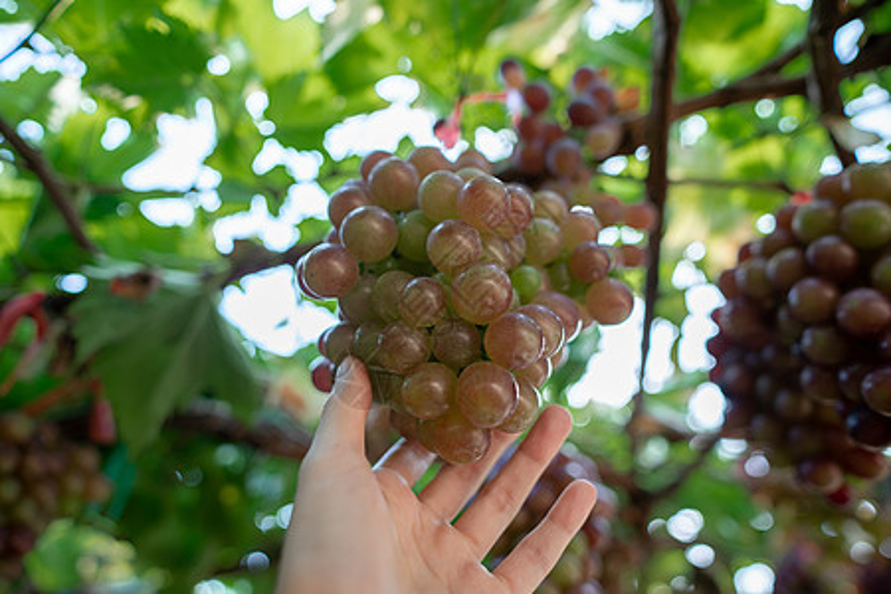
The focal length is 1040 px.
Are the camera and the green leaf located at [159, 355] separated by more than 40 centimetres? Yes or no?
Yes.
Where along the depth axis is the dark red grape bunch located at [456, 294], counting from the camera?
Measured from the camera, the dark red grape bunch located at [456, 294] is 40.4 centimetres away.
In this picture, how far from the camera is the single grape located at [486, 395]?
Along the camera's viewing axis, the single grape located at [486, 395] is 39.1 centimetres out.
